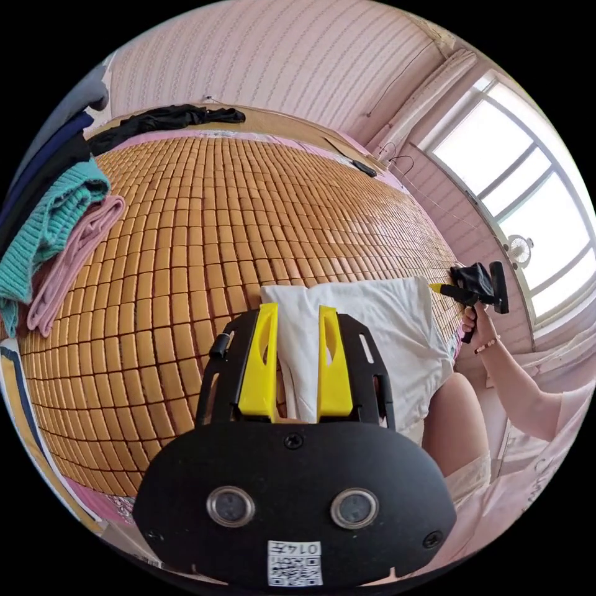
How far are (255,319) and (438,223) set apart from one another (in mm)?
2119

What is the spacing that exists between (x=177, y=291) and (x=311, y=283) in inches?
8.42

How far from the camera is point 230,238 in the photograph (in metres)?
0.28

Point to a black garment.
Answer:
[161,118]

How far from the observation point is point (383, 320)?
13.17 inches

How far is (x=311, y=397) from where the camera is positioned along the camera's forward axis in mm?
219

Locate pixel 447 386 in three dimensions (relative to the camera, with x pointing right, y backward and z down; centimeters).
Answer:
(45.5, -38.6, 25.5)

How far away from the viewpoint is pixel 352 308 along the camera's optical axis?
12.29 inches

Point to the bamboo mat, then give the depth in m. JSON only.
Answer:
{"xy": [217, 217], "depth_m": 0.282}

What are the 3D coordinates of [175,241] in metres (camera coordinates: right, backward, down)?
(-0.199, -0.229, -0.099)

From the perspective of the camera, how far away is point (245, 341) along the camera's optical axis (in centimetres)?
8.9

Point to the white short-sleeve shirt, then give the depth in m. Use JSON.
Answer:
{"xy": [385, 323], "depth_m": 0.334}

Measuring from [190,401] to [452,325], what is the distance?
77.2 cm

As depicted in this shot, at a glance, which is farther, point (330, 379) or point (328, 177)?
point (328, 177)

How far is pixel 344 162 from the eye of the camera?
74.9cm

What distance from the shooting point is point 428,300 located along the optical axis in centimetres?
44.2

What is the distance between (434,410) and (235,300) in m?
0.62

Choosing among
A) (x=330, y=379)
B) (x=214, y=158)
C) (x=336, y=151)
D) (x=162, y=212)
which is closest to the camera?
(x=330, y=379)

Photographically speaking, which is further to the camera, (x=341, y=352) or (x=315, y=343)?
(x=315, y=343)

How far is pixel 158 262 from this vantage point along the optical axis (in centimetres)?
20.5
